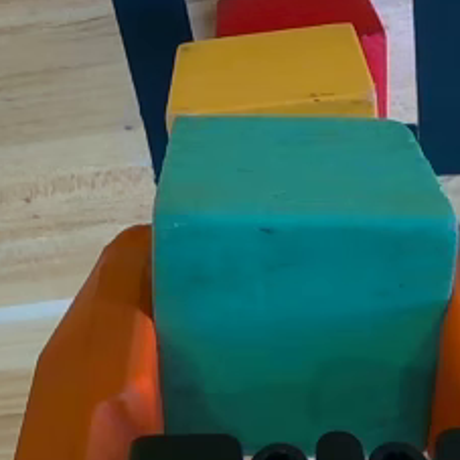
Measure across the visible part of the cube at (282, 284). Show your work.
Physical size ≈ 4.1 cm
Edges: (152, 284), (452, 284)
Size in the image = 452 - 152 = 300 px
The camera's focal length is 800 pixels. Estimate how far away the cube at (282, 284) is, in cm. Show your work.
Depth = focal length * physical size / size in the image = 800 * 4.1 / 300 = 10.9 cm
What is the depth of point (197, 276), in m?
0.110
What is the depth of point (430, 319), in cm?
11.2
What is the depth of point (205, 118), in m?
0.133
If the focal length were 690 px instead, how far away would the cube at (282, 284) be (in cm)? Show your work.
Depth = focal length * physical size / size in the image = 690 * 4.1 / 300 = 9.4 cm
